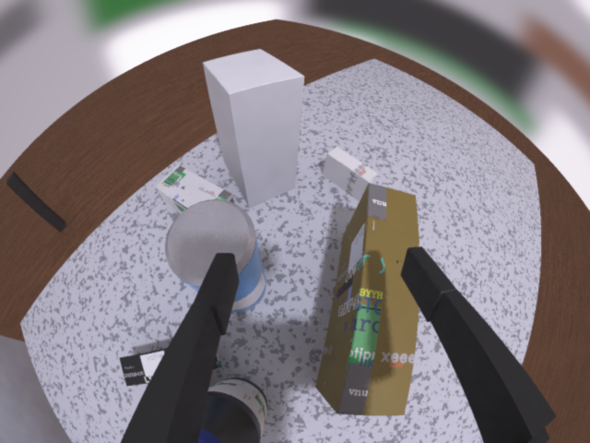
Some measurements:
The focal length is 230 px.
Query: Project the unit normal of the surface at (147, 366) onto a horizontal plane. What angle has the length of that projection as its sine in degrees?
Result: 0
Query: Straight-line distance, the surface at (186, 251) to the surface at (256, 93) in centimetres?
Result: 13.5
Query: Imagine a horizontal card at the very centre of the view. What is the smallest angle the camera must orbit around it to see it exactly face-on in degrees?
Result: 30
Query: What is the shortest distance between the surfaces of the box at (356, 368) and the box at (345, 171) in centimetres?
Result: 5.8
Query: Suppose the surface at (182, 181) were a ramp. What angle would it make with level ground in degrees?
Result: 0
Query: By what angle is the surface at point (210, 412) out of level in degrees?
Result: 57
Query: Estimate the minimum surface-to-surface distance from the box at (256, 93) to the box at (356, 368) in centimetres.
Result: 9.4
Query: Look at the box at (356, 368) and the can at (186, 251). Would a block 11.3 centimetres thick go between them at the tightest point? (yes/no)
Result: No
